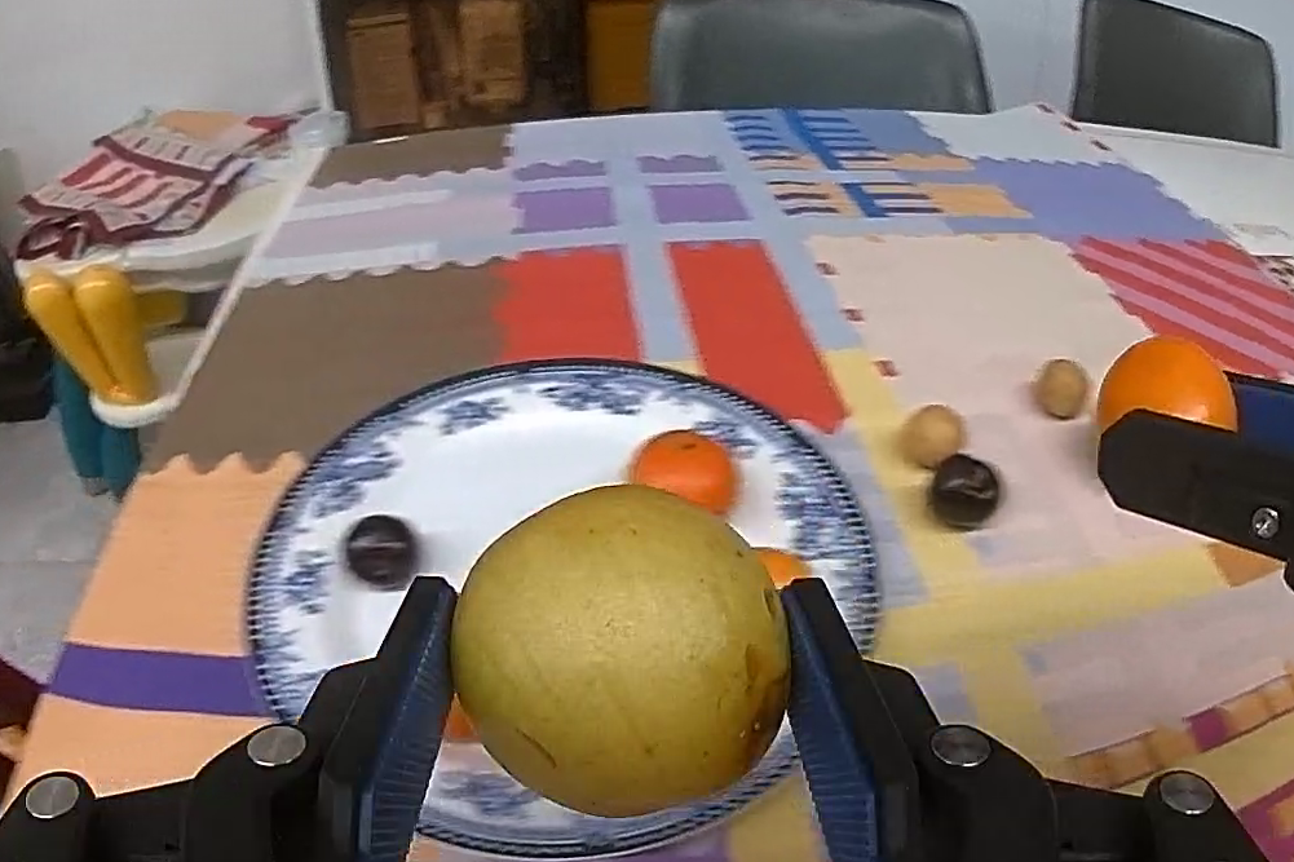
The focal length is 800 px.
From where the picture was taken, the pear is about 9.3cm away.
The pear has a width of 4.5cm.
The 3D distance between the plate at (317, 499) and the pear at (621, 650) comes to 22.9cm.
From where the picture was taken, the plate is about 29.1cm away.
